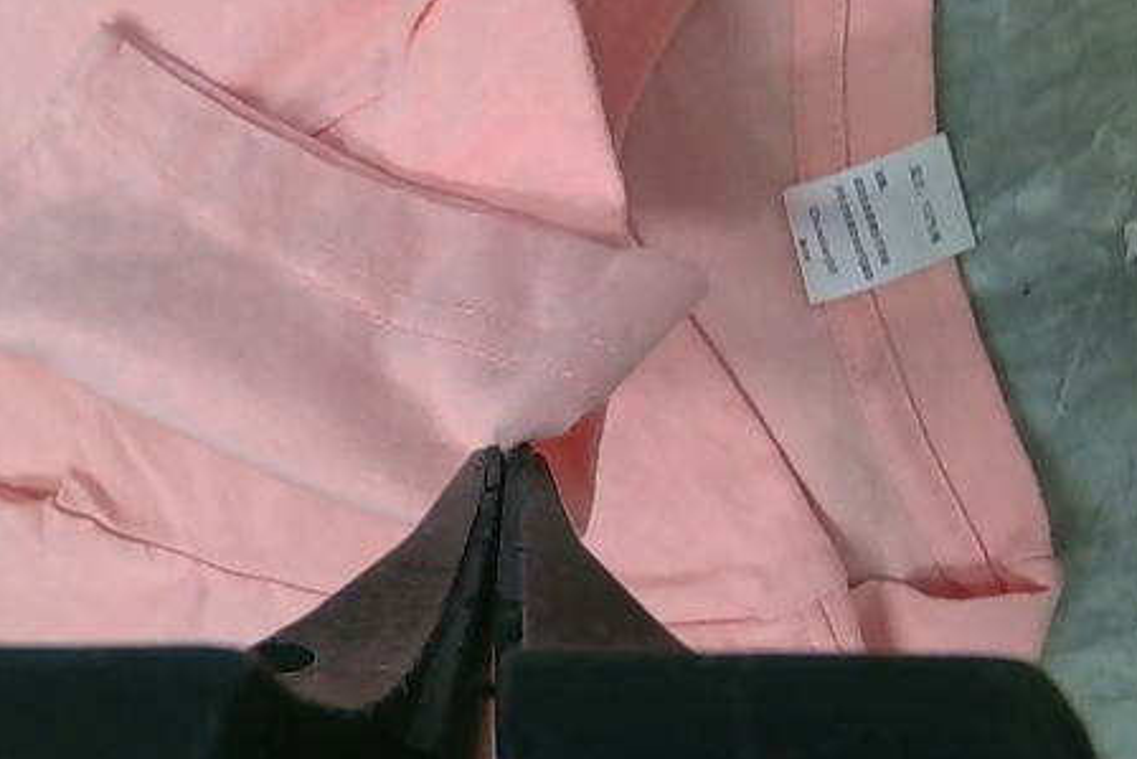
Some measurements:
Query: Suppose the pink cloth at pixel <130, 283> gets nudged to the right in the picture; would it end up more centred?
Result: yes
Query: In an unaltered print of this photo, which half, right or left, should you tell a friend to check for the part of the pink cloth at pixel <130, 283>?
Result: left
